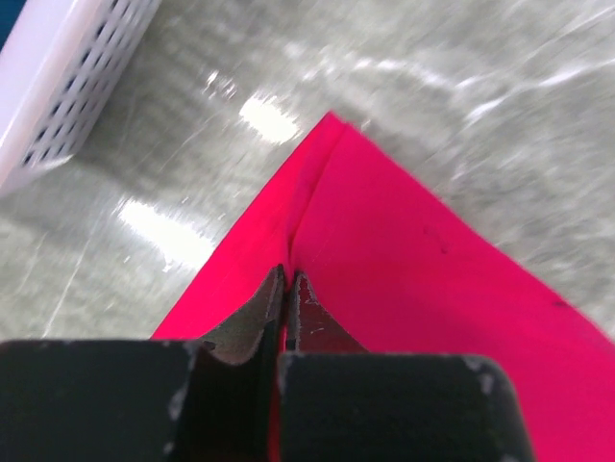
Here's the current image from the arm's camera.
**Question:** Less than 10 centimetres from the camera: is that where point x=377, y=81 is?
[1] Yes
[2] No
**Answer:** 2

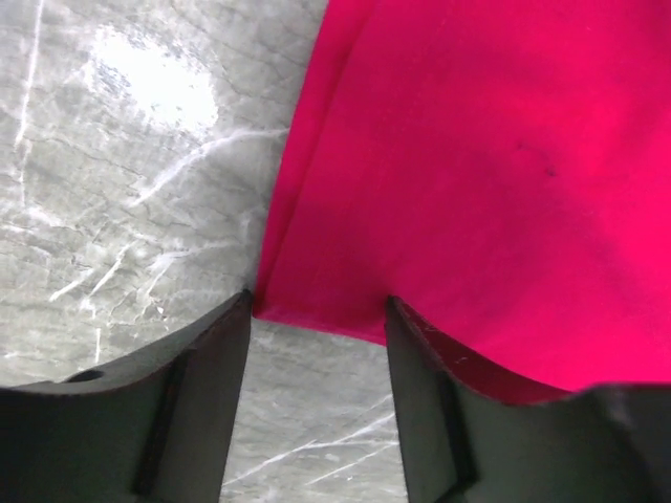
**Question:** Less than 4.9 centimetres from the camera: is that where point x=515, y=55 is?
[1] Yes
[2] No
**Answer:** 2

